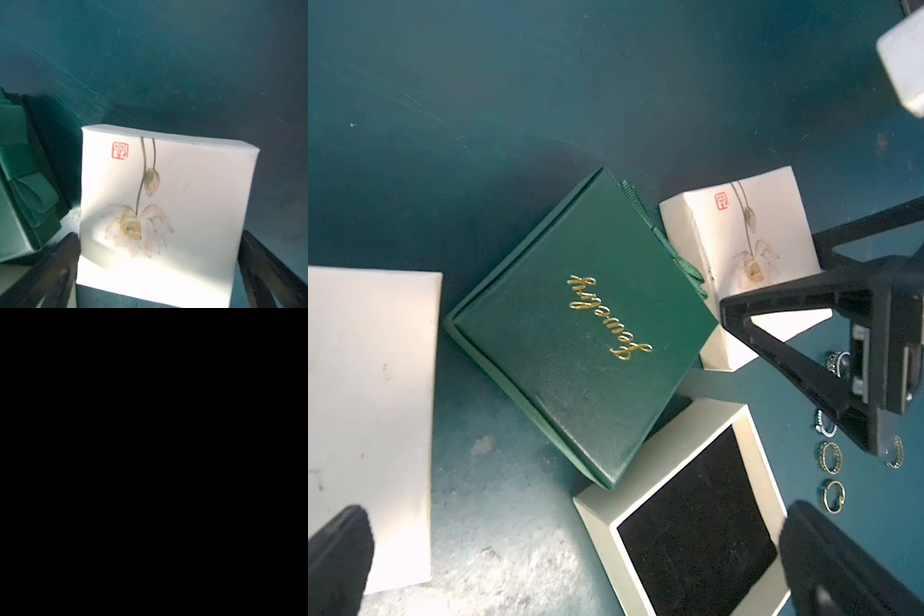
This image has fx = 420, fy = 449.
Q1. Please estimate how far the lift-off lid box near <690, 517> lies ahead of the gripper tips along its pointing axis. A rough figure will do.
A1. 53 mm

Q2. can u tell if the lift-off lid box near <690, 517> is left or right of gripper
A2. right

